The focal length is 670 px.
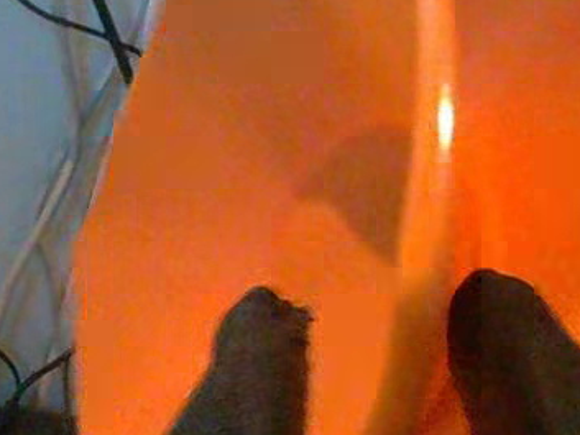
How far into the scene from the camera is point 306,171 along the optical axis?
19.7cm

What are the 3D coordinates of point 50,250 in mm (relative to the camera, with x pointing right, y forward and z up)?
(-175, 494, -25)

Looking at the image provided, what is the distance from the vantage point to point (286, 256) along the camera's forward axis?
8.06 inches

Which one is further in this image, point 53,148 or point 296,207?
point 53,148

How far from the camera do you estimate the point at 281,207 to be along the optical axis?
0.680 feet

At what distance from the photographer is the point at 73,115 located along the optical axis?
1.505ft

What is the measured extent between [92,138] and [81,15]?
0.08 metres

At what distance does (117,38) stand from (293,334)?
1.311 ft

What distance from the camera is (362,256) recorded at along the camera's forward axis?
0.558ft

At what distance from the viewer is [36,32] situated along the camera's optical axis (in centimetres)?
43.0

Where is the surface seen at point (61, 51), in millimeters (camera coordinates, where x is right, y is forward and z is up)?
(-144, 438, 104)

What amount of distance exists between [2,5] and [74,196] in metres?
0.13

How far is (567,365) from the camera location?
7.2 centimetres

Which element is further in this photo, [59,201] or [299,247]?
[59,201]

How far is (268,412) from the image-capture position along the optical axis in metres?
0.07

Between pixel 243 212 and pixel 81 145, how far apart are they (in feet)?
0.95

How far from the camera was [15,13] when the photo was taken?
1.385 feet

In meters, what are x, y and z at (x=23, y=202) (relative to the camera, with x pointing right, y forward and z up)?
(-0.185, 0.476, 0.009)

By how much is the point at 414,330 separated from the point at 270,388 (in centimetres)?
2.1

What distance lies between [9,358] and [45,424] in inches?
2.46

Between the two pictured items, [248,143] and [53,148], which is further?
[53,148]
